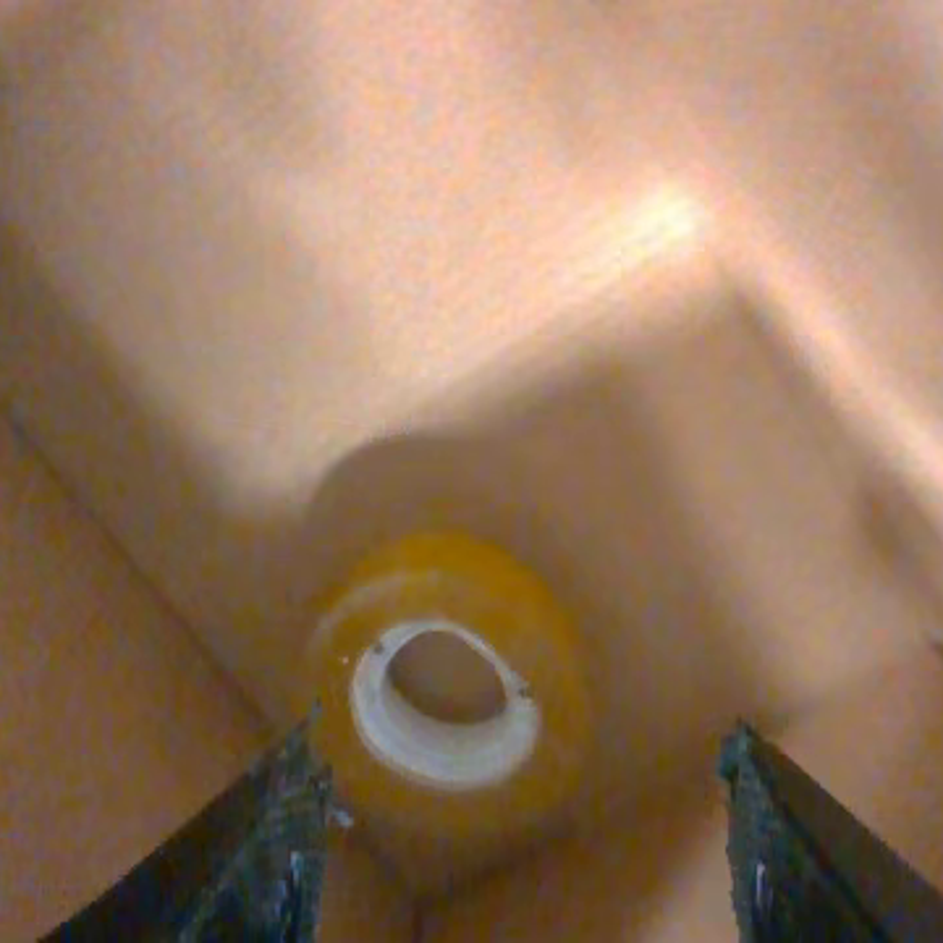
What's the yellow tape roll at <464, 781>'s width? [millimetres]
53 mm
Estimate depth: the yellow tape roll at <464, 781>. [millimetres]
Depth: 172 mm.
